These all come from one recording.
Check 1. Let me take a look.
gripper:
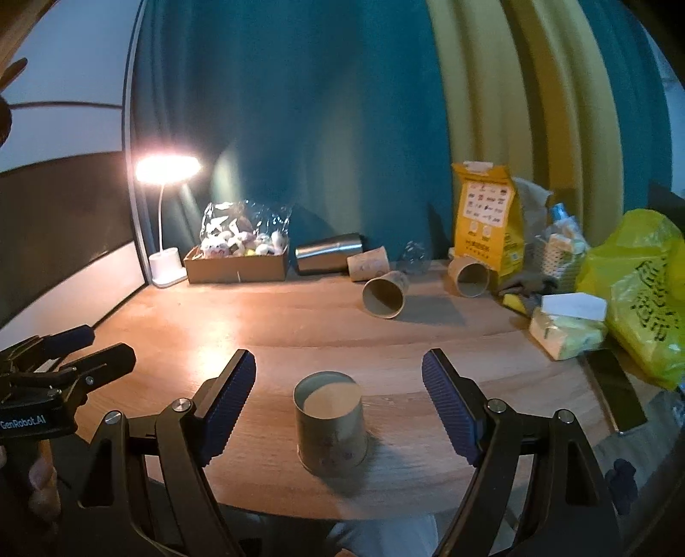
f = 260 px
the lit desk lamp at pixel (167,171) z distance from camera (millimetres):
483
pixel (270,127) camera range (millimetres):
545
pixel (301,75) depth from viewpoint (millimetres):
488
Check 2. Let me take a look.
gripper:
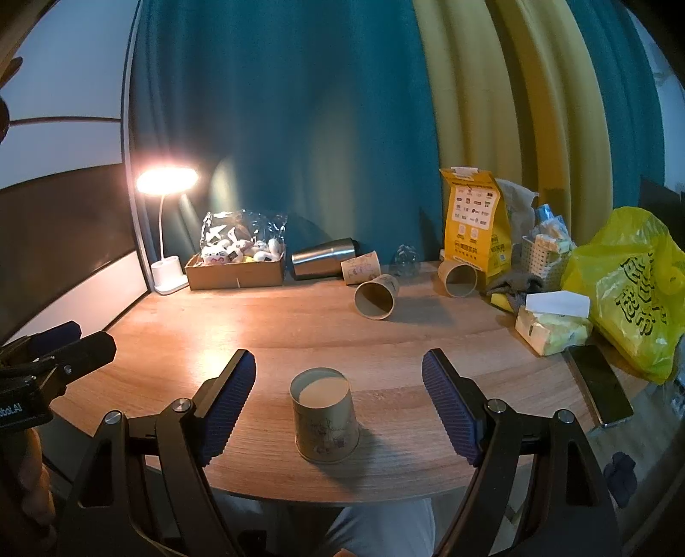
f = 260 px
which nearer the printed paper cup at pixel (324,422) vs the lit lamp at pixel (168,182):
printed paper cup
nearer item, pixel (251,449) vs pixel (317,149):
pixel (251,449)
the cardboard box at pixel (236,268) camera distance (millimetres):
594
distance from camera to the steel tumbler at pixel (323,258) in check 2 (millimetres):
624
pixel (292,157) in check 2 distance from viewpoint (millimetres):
607
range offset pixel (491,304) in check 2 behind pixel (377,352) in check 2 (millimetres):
87
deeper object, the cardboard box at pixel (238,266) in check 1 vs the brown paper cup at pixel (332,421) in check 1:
cardboard box
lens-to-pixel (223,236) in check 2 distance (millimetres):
618
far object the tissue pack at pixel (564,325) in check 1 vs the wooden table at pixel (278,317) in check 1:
wooden table
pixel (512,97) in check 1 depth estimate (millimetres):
455
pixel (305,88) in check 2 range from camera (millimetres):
525
